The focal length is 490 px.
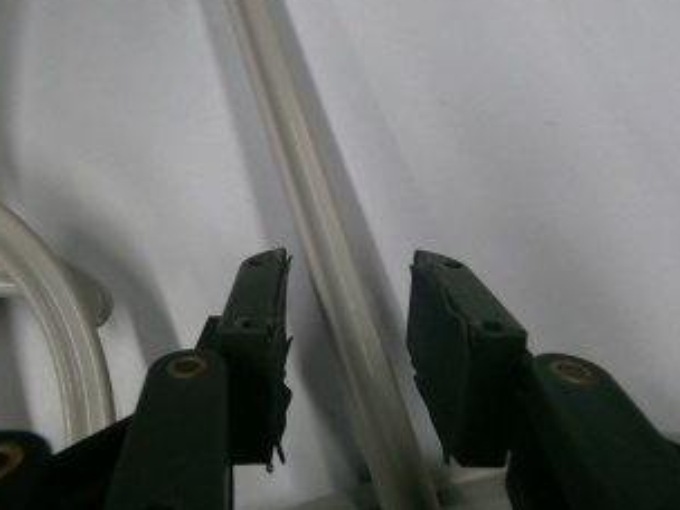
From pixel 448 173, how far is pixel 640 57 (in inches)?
2.74

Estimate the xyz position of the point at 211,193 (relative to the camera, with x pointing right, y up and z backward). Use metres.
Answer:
(-0.035, 0.017, -0.130)

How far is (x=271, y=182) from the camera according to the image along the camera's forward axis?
0.432 feet

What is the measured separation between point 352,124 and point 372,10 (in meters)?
0.04

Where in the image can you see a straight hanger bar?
(320, 240)

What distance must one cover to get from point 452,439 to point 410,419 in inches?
1.19

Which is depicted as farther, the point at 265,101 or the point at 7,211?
the point at 265,101

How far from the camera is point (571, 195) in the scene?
0.14 m

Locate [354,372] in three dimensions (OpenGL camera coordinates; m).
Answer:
(0.003, -0.023, -0.095)

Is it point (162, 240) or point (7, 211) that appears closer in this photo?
point (7, 211)

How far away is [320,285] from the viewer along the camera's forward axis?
0.10m

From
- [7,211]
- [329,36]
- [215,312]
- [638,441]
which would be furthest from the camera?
[329,36]

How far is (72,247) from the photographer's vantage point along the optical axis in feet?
0.41

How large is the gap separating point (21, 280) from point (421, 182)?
0.323ft

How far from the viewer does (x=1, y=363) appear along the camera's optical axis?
0.381 feet

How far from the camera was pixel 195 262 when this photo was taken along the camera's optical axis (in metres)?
0.12

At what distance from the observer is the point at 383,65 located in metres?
0.14

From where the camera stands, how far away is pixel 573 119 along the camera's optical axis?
143 millimetres
